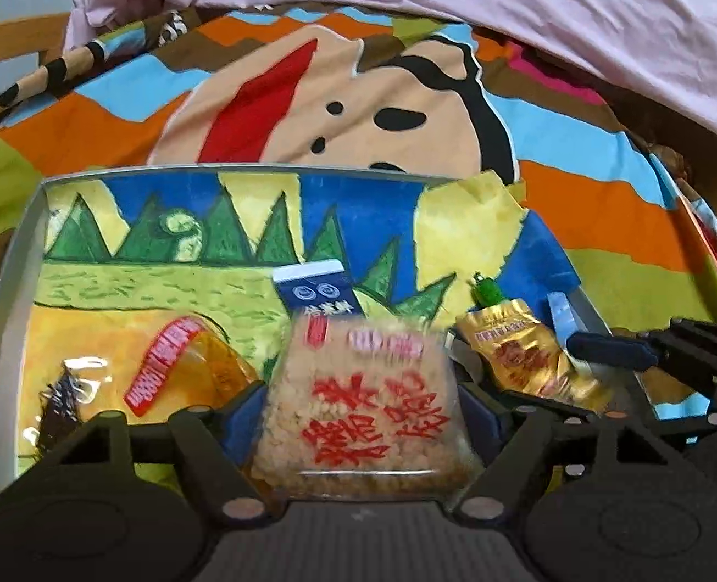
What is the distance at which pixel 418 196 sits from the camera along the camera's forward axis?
30.2cm

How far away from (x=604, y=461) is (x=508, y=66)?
45.7cm

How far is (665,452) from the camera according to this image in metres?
0.07

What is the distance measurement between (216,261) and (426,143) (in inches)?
8.05

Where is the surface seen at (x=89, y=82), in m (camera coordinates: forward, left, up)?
(0.263, 0.235, 0.182)

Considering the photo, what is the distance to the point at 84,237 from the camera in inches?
8.12

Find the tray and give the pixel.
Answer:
(14, 262)

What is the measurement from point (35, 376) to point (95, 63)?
369mm

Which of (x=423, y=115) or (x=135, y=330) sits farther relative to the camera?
(x=423, y=115)

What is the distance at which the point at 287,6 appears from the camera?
1.400ft

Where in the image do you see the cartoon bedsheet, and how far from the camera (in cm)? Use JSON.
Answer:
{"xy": [607, 207], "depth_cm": 33.9}

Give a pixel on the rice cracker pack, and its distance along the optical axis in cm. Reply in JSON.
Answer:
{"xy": [360, 404], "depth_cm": 13.1}

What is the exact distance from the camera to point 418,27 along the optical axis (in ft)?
1.29

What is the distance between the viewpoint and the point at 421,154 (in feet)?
1.06

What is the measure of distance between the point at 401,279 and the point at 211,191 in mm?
137

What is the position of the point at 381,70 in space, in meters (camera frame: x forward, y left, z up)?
(0.333, -0.021, 0.202)

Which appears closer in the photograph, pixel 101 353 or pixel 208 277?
pixel 101 353

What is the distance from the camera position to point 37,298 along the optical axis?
0.18m

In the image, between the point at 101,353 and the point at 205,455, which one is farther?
the point at 101,353

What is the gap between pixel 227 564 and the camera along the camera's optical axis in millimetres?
45
